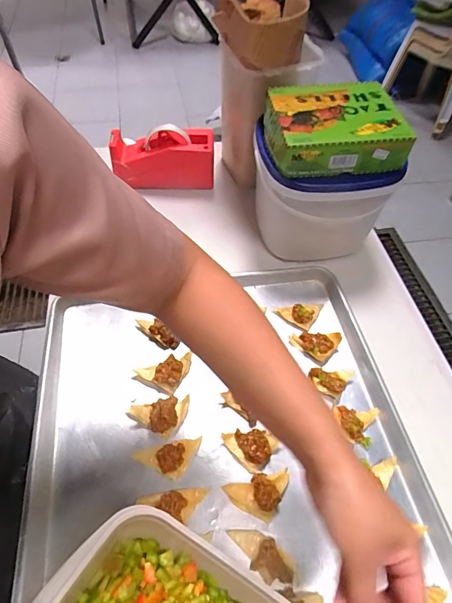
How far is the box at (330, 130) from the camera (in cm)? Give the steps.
Edge pixels: (264, 142), (415, 133)
Physical size ~ 22.2 cm
Apparent size = sqrt((415 - 264)**2 + (142 - 133)**2) = 151 px
Focal length ~ 370 px
Depth = focal length * physical size / apparent size = 370 * 22.2 / 151 = 54.4 cm
